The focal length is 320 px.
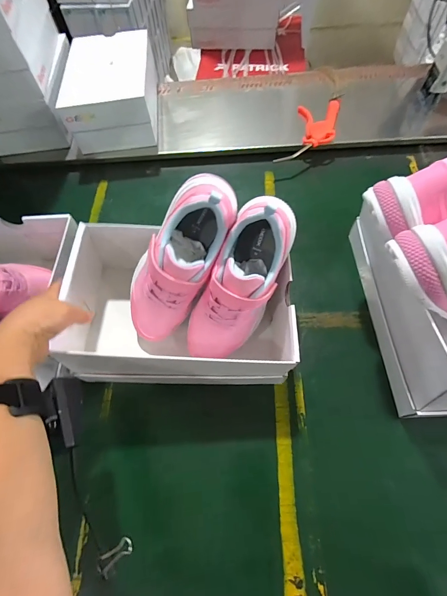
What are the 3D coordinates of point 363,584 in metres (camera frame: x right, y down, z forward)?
(0.160, 0.328, 0.362)

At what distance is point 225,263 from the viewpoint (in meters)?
0.360

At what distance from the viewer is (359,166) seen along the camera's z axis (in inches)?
27.37

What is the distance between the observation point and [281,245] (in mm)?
358

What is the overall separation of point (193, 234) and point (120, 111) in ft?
1.264

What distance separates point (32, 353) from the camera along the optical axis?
1.013 ft

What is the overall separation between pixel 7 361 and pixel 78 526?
25.3cm

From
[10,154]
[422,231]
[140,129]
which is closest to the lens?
[422,231]

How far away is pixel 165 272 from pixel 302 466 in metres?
0.306

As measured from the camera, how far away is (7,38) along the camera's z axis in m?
0.521

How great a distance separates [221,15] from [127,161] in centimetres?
76.5

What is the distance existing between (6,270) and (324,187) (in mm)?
662

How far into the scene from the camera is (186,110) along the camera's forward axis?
0.798 metres

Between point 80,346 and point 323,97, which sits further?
point 323,97

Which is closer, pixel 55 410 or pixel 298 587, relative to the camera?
pixel 55 410

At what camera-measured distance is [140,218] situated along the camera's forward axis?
639 millimetres

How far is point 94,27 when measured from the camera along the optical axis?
157.0 cm

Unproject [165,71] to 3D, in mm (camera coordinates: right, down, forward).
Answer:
(-389, -1528, 2134)

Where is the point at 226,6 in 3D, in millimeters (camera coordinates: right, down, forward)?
(9, -953, 1031)

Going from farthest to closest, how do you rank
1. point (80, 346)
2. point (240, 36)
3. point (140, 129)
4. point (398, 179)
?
point (240, 36), point (140, 129), point (80, 346), point (398, 179)

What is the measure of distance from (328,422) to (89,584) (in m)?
0.349

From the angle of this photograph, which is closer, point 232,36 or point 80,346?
point 80,346

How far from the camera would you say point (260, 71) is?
1.070m
